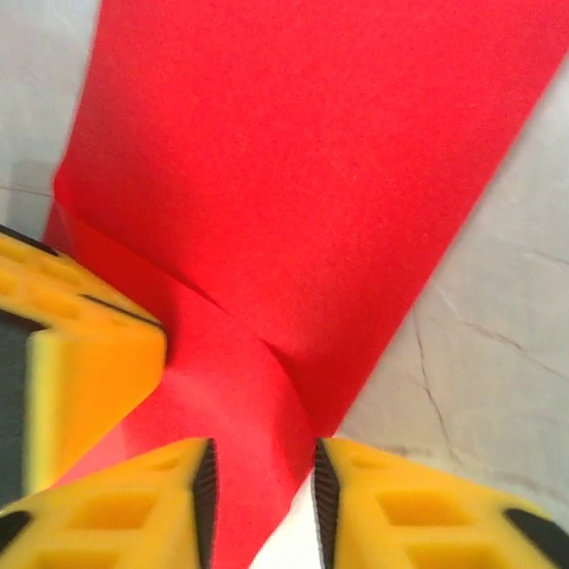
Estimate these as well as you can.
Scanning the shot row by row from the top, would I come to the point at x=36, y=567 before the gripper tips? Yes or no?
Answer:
No.
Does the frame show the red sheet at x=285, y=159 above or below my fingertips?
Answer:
Above.
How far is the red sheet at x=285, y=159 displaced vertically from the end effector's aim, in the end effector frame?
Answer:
Up by 53 mm.
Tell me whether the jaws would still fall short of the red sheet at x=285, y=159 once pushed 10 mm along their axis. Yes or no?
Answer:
Yes.
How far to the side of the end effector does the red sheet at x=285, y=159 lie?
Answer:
Right by 4 mm.
